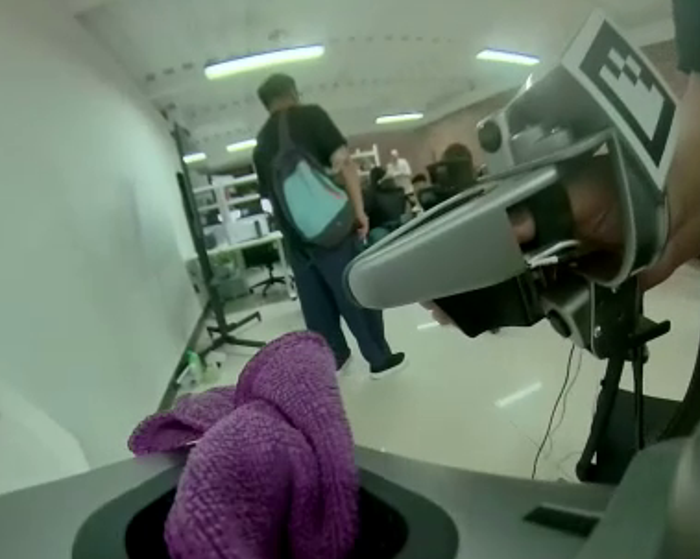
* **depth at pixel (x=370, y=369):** 5.3 feet
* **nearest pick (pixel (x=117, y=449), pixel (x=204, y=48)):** pixel (x=117, y=449)
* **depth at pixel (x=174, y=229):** 8.1 feet
